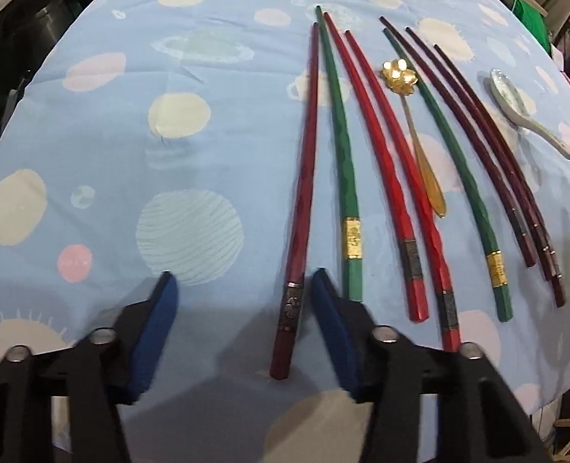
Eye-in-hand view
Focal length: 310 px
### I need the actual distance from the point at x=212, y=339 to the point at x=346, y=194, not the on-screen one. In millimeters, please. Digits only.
90

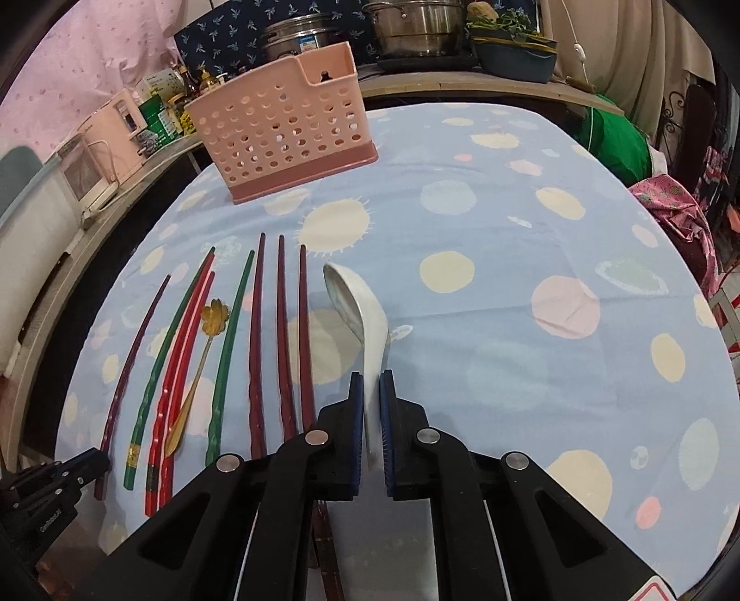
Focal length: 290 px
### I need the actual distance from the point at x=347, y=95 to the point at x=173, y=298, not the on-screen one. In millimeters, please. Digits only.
264

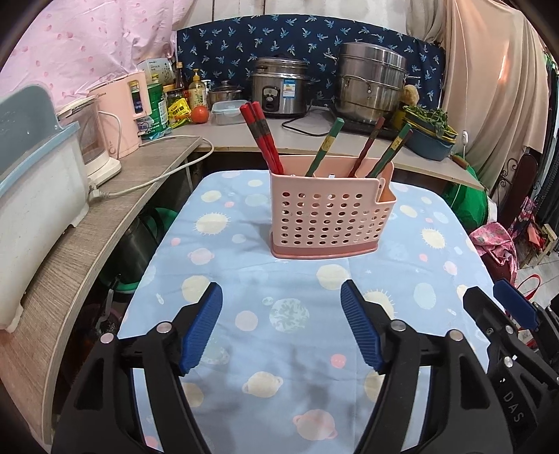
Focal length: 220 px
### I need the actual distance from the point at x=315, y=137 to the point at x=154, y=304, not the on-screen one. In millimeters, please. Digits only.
636

